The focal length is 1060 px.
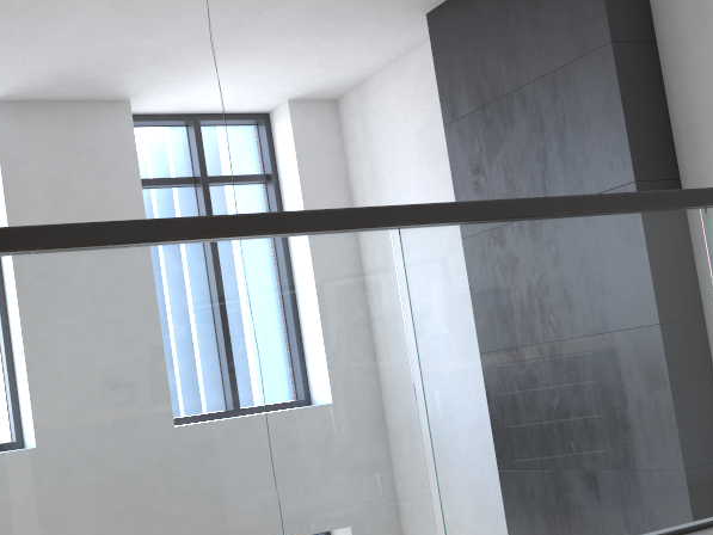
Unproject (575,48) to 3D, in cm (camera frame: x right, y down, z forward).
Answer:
(116, -117, 583)

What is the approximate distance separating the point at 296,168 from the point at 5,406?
644 cm

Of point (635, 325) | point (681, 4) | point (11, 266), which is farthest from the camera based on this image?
point (681, 4)

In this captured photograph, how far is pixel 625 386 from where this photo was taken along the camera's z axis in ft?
9.08

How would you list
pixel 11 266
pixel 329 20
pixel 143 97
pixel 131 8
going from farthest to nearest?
1. pixel 143 97
2. pixel 329 20
3. pixel 131 8
4. pixel 11 266

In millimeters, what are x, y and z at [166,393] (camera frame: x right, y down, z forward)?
(-390, 259, 2145)

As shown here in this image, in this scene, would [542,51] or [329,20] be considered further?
[329,20]

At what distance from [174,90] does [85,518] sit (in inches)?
235

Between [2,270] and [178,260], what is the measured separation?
1.20 feet

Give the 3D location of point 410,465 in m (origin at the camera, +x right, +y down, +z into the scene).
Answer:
(0.12, 0.45, 2.41)

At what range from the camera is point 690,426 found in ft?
9.37

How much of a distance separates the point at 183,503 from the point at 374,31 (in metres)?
5.43

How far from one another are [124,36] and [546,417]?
460cm

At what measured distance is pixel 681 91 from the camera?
223 inches

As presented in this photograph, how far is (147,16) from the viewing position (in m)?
6.17

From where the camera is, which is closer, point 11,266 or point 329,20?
point 11,266

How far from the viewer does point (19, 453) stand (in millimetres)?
1974

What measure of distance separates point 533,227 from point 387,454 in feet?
2.35

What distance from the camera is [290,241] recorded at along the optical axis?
7.71ft

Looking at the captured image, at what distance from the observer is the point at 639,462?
275 cm

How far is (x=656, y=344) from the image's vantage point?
2844mm

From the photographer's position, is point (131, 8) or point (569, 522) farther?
point (131, 8)

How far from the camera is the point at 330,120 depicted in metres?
8.55
